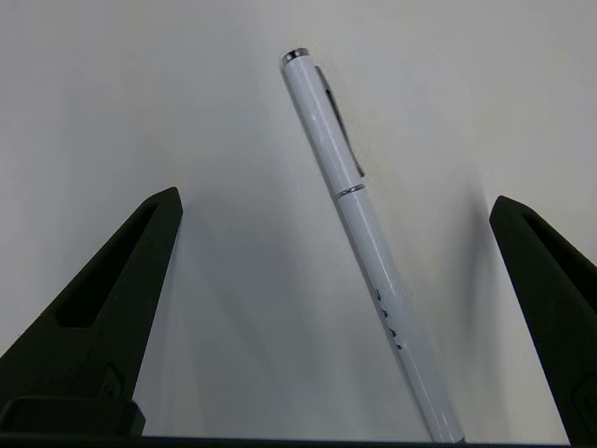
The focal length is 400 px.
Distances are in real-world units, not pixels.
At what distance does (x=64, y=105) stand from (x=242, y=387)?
0.11 meters

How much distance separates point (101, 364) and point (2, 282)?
0.266 feet

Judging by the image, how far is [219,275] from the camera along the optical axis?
13.8cm

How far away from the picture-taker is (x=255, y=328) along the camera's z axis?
13.8 cm

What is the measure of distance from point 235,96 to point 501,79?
0.10 m

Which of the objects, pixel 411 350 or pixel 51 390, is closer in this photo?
pixel 51 390

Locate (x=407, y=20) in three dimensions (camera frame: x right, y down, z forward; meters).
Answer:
(0.040, -0.075, 0.149)

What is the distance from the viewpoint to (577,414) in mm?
84

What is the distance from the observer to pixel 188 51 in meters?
0.14

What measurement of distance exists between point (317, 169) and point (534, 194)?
0.08m

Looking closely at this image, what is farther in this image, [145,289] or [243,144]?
[243,144]

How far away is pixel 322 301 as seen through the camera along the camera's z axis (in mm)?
140

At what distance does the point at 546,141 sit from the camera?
0.15 meters

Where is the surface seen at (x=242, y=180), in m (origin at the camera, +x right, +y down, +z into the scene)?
(-0.020, -0.015, 0.141)

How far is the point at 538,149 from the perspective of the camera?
150mm

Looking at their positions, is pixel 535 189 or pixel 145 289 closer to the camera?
pixel 145 289

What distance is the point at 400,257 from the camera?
0.468ft
